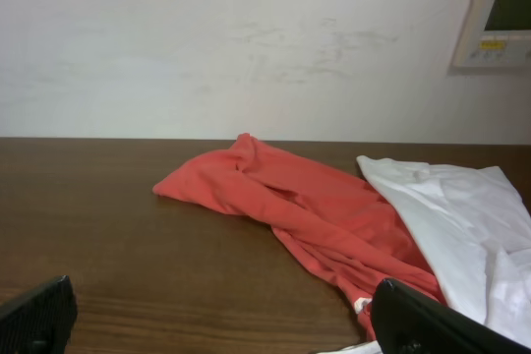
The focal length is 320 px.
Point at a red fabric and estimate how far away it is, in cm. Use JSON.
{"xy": [334, 221], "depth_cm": 38.4}
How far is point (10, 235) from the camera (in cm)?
38.8
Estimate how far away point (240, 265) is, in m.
0.34
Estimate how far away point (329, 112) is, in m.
0.59
